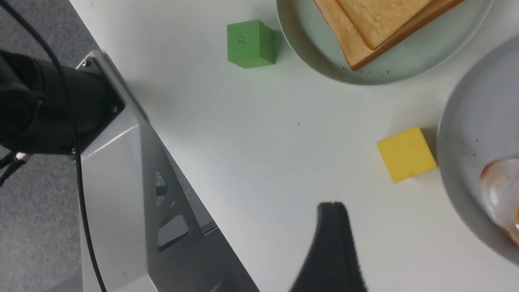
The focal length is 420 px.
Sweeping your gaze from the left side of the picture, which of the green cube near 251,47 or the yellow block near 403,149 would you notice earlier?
the green cube
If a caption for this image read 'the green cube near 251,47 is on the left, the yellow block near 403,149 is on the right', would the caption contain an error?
no
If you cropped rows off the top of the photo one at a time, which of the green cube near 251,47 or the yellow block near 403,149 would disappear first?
the green cube
